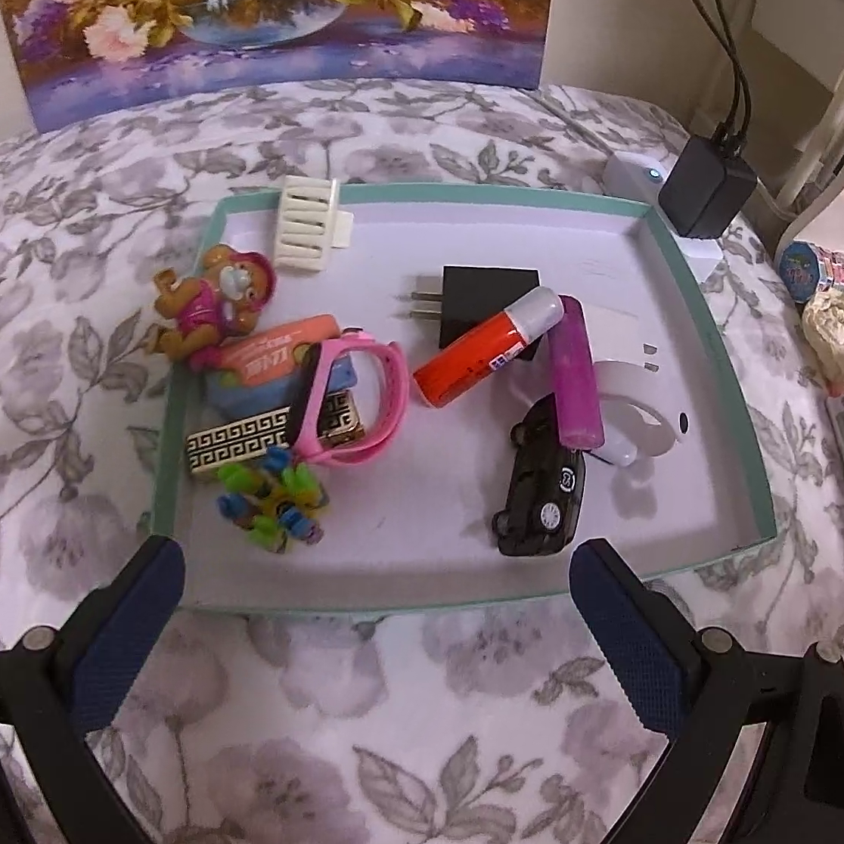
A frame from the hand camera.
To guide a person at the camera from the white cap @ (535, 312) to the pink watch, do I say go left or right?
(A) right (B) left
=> (B) left
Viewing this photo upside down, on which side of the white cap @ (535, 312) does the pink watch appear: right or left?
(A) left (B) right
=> (B) right
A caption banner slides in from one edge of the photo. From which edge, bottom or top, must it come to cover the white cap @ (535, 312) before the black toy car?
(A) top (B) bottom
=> (A) top
